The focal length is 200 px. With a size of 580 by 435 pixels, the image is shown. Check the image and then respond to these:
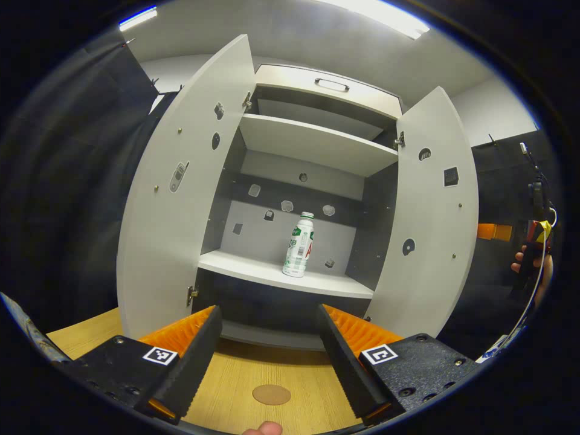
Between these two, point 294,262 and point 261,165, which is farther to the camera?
point 261,165

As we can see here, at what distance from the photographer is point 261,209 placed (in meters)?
0.705

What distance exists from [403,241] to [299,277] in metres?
0.305

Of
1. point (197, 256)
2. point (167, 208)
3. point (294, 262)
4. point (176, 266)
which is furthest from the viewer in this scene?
point (294, 262)

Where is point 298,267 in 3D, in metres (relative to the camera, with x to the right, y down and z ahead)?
(0.025, 0.158, 0.524)

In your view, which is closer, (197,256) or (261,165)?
(197,256)

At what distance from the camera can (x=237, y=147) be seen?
1.850 ft

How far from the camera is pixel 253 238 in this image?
27.67 inches

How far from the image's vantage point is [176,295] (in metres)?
0.316

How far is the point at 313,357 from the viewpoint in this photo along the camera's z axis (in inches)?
19.79

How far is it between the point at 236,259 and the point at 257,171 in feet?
1.231

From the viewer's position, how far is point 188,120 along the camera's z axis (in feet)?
0.738

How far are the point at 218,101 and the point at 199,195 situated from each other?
0.713ft

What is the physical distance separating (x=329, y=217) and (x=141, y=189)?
0.641m

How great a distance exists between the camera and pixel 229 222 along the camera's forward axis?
0.694m

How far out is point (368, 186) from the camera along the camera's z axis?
2.304 feet

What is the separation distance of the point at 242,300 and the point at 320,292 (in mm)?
332

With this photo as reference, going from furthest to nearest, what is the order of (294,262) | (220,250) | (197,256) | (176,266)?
(220,250)
(294,262)
(197,256)
(176,266)

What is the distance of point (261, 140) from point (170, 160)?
436 mm

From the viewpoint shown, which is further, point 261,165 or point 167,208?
point 261,165

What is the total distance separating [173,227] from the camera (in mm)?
275

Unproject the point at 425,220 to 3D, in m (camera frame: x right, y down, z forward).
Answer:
(0.293, 0.006, 0.341)

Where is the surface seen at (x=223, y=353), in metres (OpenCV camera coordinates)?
(-0.186, 0.469, 0.419)
